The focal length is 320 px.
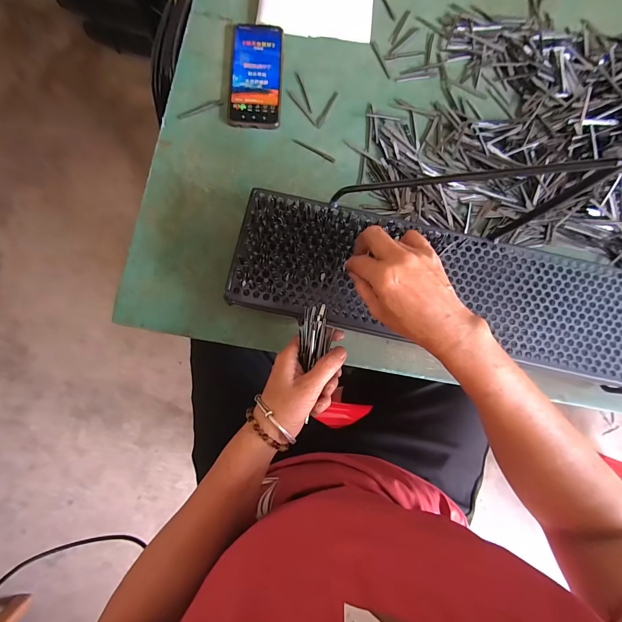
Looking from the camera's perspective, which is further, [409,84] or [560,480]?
[409,84]

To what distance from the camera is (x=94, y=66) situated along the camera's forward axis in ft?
3.578

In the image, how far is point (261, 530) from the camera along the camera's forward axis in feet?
0.854

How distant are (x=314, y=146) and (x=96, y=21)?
1.128 meters

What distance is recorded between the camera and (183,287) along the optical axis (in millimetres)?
431

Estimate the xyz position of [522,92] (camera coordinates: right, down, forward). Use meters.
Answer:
(0.329, -0.340, 0.492)

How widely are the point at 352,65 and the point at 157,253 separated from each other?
416 millimetres

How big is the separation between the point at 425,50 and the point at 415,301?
0.477 m

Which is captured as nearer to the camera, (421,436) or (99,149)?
(421,436)

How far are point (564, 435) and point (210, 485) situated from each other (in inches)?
12.33

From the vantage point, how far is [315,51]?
492 millimetres

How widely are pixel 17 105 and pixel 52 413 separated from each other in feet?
3.290

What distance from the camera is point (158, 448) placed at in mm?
1002

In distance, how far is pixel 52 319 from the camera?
1016 mm

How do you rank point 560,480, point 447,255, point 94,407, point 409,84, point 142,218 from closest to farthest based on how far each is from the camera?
point 560,480
point 447,255
point 142,218
point 409,84
point 94,407

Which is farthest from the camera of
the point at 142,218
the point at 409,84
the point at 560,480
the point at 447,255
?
the point at 409,84

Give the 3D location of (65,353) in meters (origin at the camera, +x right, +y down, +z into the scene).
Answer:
(-0.799, 0.138, 1.030)

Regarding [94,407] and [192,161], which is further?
[94,407]

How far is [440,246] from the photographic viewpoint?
0.384m

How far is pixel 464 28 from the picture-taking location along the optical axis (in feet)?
1.643

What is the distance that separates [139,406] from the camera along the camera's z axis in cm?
100.6

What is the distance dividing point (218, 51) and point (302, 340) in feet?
1.538

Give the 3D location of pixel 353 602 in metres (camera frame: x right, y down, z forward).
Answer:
(0.027, 0.188, 0.204)
